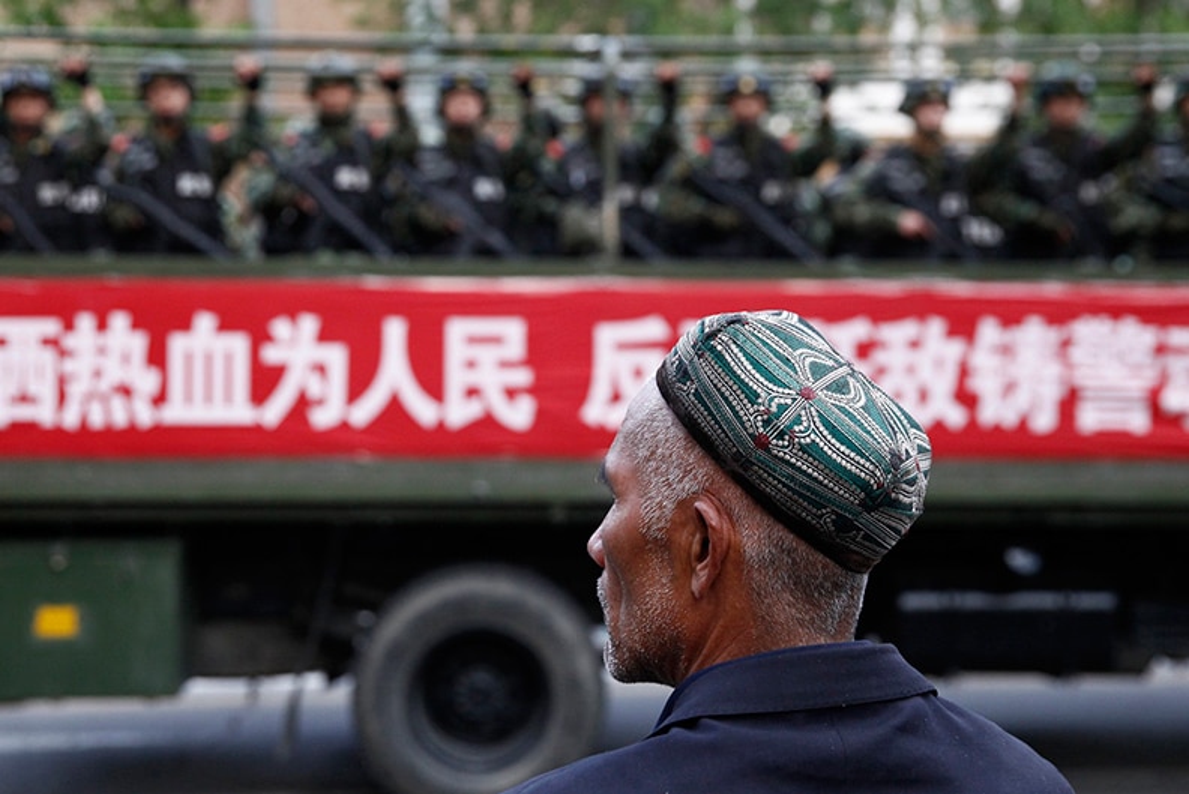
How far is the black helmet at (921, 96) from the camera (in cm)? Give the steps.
Edge pixels: (903, 97), (949, 97)
Physical size ≈ 20.9 cm
Size in pixels = 949 - 903 = 46 px
Focal length ≈ 1650 px
Distance from the camera = focal length × physical size / size in pixels = 1650 × 20.9 / 46 = 749.7 cm
